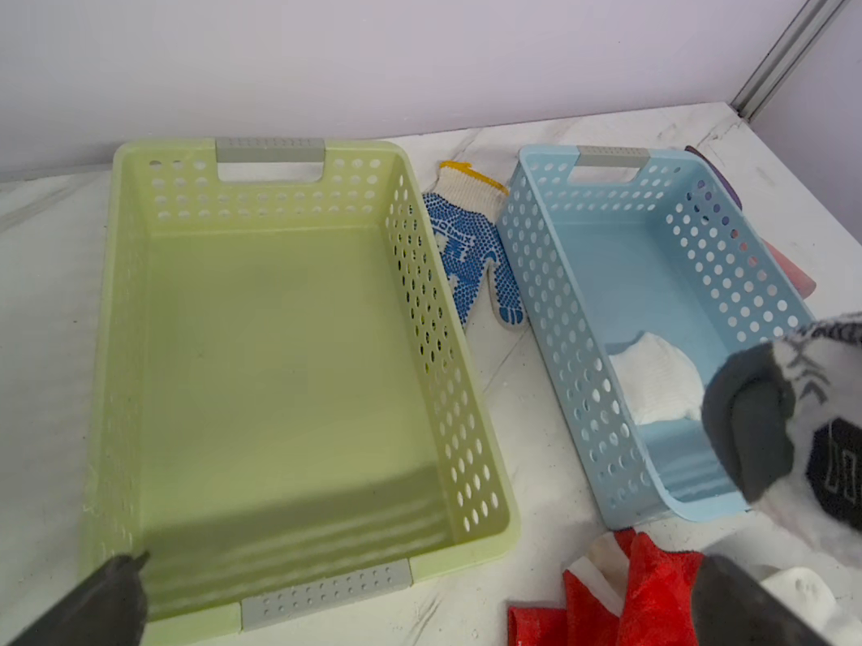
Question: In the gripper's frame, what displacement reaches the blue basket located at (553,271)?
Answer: 10.0cm right, 10.2cm down, 32.1cm forward

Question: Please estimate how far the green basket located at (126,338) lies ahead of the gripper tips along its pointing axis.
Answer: 21.7cm

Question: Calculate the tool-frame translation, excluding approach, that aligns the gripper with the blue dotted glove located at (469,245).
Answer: 4.1cm right, 11.6cm down

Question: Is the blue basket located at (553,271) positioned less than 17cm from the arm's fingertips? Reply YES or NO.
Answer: NO

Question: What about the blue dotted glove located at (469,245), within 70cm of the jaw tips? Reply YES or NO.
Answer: YES

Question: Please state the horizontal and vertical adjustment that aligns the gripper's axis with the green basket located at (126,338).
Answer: 18.0cm left, 9.3cm down

